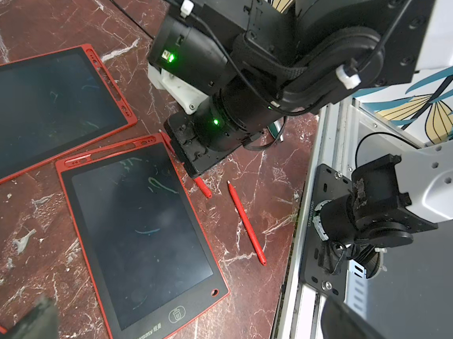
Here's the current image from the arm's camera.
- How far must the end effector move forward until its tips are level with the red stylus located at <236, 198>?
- 0.260 m
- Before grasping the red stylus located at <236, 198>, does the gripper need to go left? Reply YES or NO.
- NO
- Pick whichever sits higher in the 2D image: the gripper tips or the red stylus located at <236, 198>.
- The red stylus located at <236, 198>
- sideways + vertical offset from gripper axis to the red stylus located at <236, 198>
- Right: 0.069 m, then down: 0.140 m
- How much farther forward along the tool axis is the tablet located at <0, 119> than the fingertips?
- 0.246 m
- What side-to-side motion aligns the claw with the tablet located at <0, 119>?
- Left: 0.228 m
